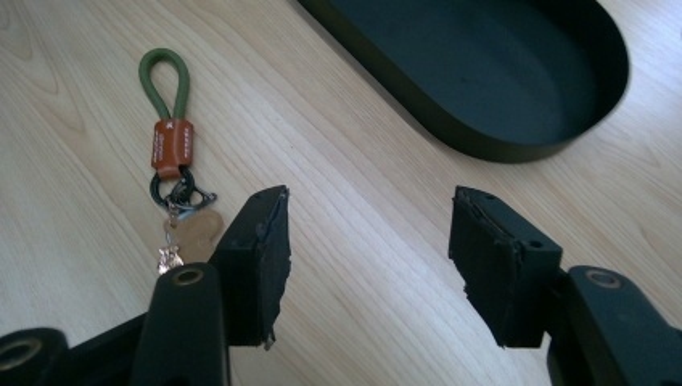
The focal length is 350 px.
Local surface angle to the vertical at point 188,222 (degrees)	85°
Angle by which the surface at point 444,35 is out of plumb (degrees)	89°
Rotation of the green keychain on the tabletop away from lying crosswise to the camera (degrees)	75°
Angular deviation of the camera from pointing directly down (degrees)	19°
